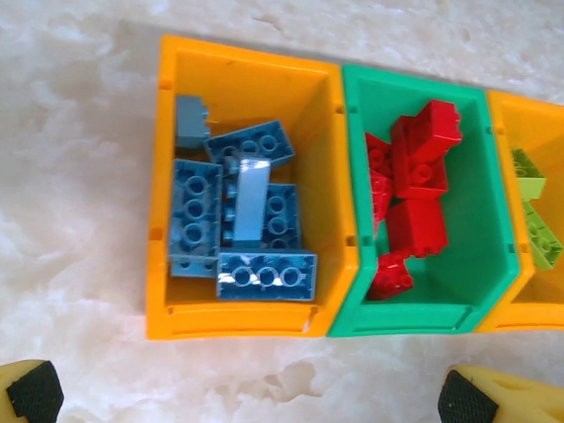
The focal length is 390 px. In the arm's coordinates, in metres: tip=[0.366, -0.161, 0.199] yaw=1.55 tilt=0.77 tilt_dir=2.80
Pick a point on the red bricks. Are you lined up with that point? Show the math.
Red bricks: pixel (420, 188)
Spot straight below the gripper: (168, 359)
Error right in the image ≈ 0.173 m
Error up in the image ≈ 0.124 m
Image right, in the arm's axes = (cos(yaw), sin(yaw)) = (cos(1.55), sin(1.55)) = (0.021, 1.000)
Image up, in the arm's axes = (-sin(yaw), cos(yaw)) = (-1.000, 0.021)
Move = error right * image right + error up * image up = 0.173 * (0.021, 1.000) + 0.124 * (-1.000, 0.021) = (-0.120, 0.176) m
Goal = tip + move = (0.366, -0.161) + (-0.120, 0.176) = (0.246, 0.015) m
Distance to move = sqrt((-0.120)^2 + 0.176^2) = 0.213 m
Lined up (within 0.02 m)? 0.213 >= 0.02, so no
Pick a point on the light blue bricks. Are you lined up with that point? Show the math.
Light blue bricks: pixel (231, 222)
Spot straight below the gripper: (168, 359)
Error right in the image ≈ 0.034 m
Error up in the image ≈ 0.090 m
Image right, in the arm's axes = (cos(yaw), sin(yaw)) = (cos(1.55), sin(1.55)) = (0.021, 1.000)
Image up, in the arm's axes = (-sin(yaw), cos(yaw)) = (-1.000, 0.021)
Move = error right * image right + error up * image up = 0.034 * (0.021, 1.000) + 0.090 * (-1.000, 0.021) = (-0.089, 0.036) m
Goal = tip + move = (0.366, -0.161) + (-0.089, 0.036) = (0.277, -0.125) m
Distance to move = sqrt((-0.089)^2 + 0.036^2) = 0.096 m
Lined up (within 0.02 m)? 0.096 >= 0.02, so no
